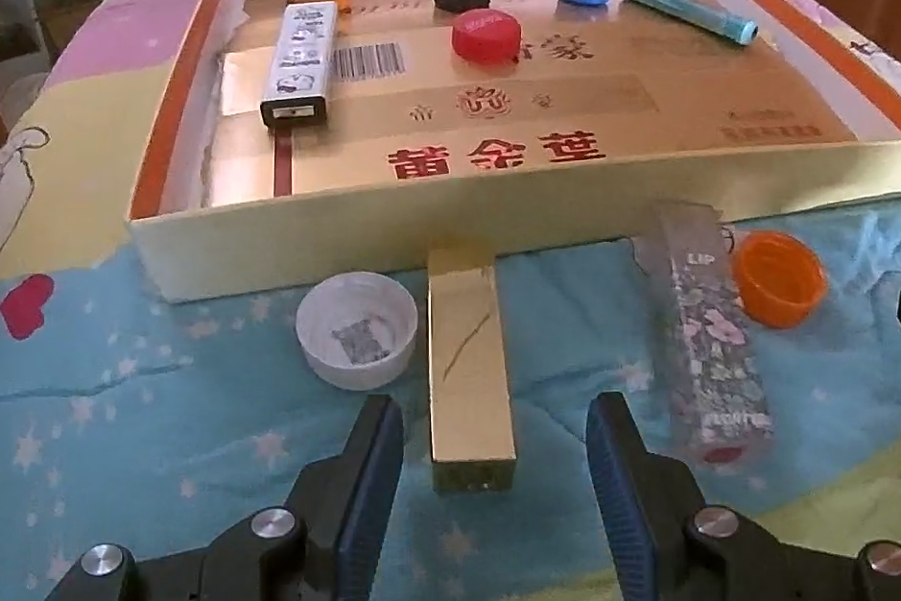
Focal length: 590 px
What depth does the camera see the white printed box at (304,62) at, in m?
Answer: 0.211 meters.
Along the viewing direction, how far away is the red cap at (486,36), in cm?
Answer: 23.4 centimeters.
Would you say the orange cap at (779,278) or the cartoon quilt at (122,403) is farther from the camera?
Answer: The orange cap.
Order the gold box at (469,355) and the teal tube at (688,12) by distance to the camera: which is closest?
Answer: The gold box.
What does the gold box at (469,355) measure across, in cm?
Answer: 1.8 centimeters.
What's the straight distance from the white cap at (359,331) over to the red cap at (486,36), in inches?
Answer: 5.8 inches.
